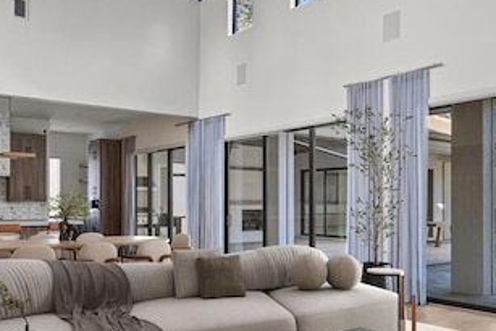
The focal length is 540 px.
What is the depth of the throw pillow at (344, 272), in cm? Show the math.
Edge pixels: (344, 253), (344, 290)
True size ≈ 30.5 cm
Size in the image = 290 − 253 = 37 px
Depth = focal length × true size / size in the image = 540 × 30.5 / 37 = 445.1 cm
